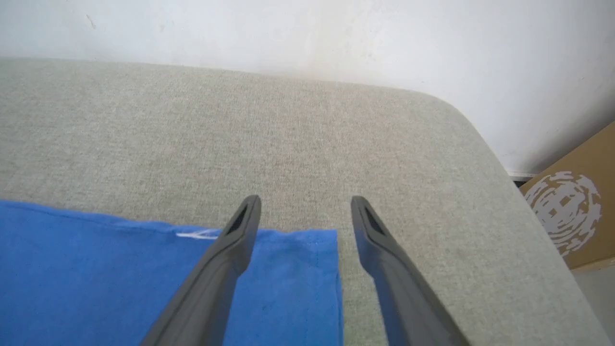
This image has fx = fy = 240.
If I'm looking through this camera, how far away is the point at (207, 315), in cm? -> 6.0 cm
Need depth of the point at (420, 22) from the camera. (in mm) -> 359 mm
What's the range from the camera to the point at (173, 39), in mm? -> 372 mm
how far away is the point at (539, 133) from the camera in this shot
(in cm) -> 55.2 cm
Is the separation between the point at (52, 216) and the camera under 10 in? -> Yep
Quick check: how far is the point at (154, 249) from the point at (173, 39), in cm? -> 36.7 cm
